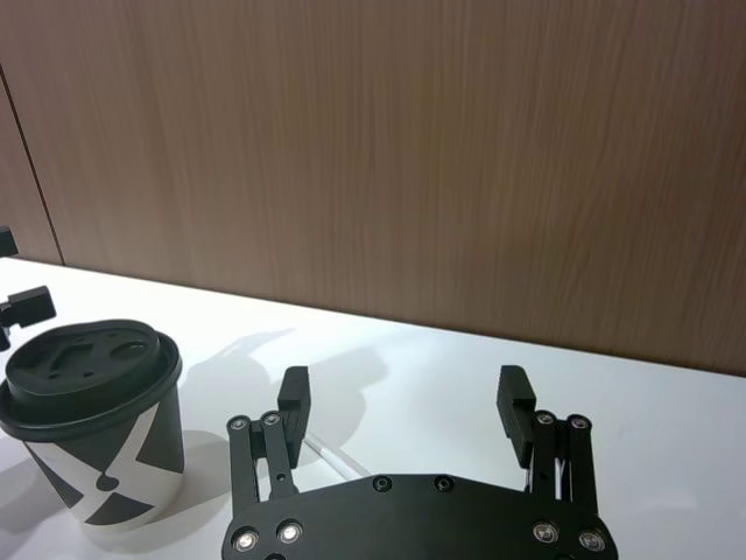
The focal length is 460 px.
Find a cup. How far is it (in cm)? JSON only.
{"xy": [99, 433], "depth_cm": 22.3}
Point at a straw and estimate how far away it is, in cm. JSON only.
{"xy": [329, 455], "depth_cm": 31.9}
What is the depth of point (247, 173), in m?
0.466
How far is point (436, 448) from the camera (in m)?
0.325
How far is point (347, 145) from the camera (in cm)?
41.8
